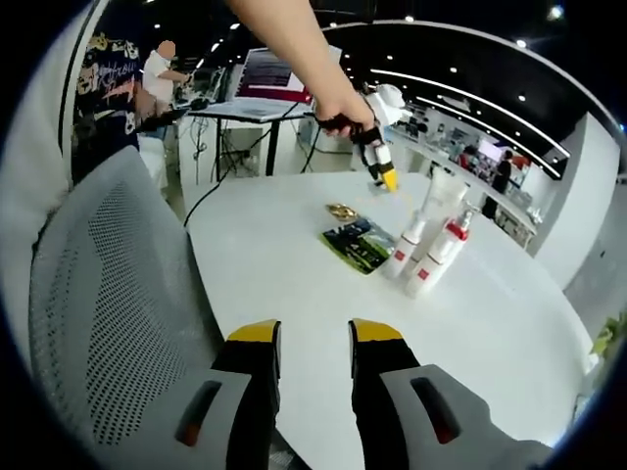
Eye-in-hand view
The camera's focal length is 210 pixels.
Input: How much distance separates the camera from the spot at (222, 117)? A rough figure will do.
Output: 44 centimetres.
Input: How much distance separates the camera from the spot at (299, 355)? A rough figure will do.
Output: 20 centimetres.
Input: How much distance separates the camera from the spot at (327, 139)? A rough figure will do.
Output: 353 centimetres.
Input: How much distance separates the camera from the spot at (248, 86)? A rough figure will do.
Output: 61 centimetres.
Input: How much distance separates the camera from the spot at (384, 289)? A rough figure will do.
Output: 30 centimetres.
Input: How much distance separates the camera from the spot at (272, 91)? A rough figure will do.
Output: 59 centimetres.
